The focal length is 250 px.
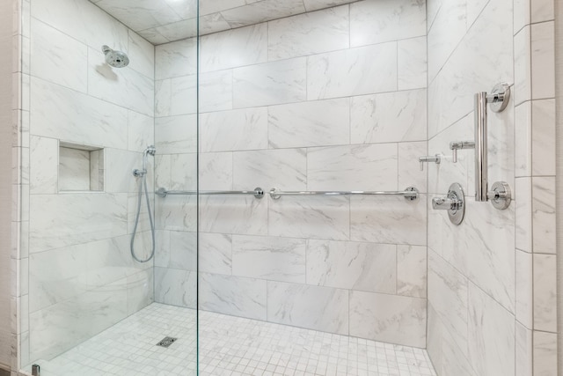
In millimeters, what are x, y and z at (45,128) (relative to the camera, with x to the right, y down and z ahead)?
(-1222, -310, 1283)

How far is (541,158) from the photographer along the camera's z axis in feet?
1.77

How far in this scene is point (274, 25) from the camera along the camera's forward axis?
1.69 meters

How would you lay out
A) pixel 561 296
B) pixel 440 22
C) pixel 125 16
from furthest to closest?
pixel 125 16
pixel 440 22
pixel 561 296

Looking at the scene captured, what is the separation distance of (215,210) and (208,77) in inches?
39.1

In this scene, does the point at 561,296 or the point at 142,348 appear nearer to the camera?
the point at 561,296

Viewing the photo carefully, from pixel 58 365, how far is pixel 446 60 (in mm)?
2368

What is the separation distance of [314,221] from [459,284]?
2.63 feet

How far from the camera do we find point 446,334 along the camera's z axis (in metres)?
1.09

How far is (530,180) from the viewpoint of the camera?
0.55 meters

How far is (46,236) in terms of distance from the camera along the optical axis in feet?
4.25

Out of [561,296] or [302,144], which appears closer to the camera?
[561,296]

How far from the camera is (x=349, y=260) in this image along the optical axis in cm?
151

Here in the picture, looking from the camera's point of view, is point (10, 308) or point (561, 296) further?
point (10, 308)

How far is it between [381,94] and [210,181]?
1.27m

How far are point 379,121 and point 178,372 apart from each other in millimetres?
1675

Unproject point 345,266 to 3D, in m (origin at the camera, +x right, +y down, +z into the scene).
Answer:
(0.39, 0.48, 1.51)

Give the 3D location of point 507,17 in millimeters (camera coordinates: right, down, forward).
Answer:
(587, -444, 645)

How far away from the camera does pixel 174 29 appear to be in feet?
4.59

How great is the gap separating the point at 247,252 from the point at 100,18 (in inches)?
64.3

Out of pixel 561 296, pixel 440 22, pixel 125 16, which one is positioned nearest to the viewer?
pixel 561 296

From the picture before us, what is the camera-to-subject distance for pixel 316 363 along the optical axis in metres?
1.29

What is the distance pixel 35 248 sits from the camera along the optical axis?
1273 mm
